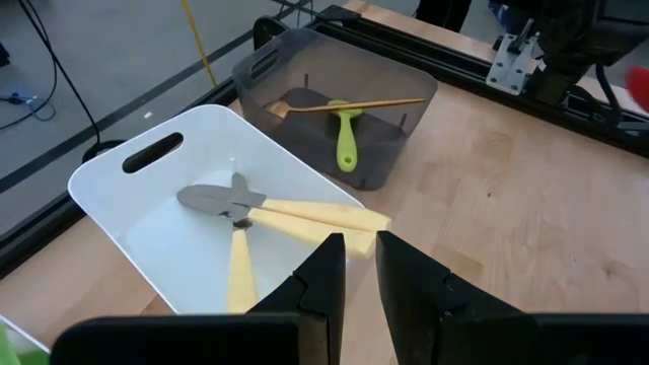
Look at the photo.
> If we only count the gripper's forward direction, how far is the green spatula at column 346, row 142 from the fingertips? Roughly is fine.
That'd be 20cm.
